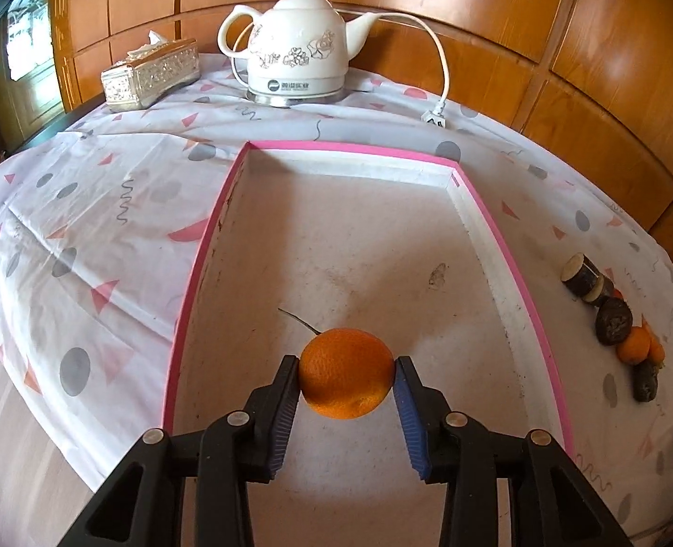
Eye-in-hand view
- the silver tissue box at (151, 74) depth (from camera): 33.2 cm
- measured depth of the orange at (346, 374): 10.4 cm
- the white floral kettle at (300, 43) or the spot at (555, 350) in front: the spot at (555, 350)
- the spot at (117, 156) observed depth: 25.6 cm
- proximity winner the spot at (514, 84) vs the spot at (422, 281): the spot at (422, 281)
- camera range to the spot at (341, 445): 11.7 cm
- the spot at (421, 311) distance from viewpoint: 16.8 cm
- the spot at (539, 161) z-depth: 35.2 cm
